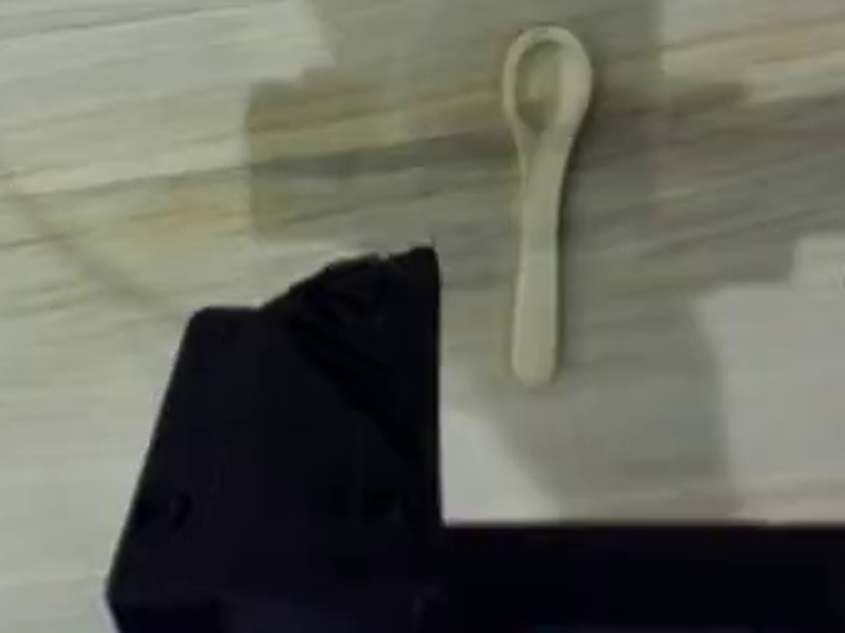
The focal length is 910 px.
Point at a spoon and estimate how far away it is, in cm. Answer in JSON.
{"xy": [544, 61], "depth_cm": 26.0}
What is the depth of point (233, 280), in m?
0.278
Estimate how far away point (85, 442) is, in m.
0.295
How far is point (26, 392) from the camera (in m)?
0.288
